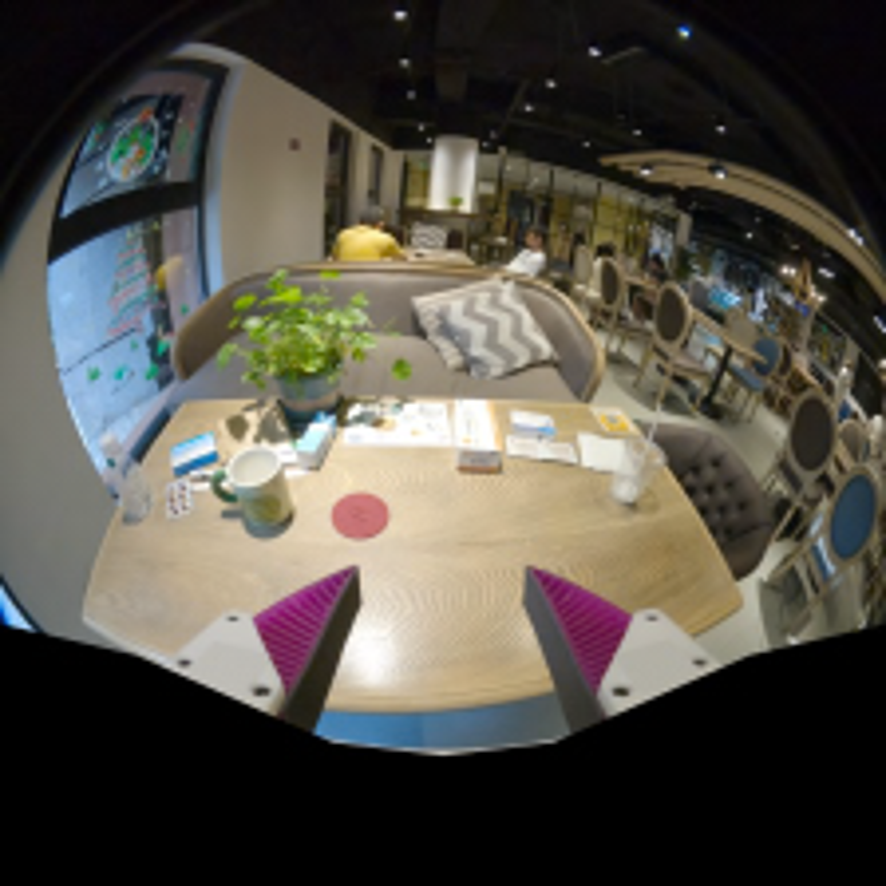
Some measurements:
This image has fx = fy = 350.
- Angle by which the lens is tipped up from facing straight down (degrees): 51 deg
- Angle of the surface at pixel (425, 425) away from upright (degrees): 88 deg
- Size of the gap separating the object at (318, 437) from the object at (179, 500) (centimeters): 21 centimeters
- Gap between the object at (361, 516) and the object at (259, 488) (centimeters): 6 centimeters
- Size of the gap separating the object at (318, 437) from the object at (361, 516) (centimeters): 9 centimeters
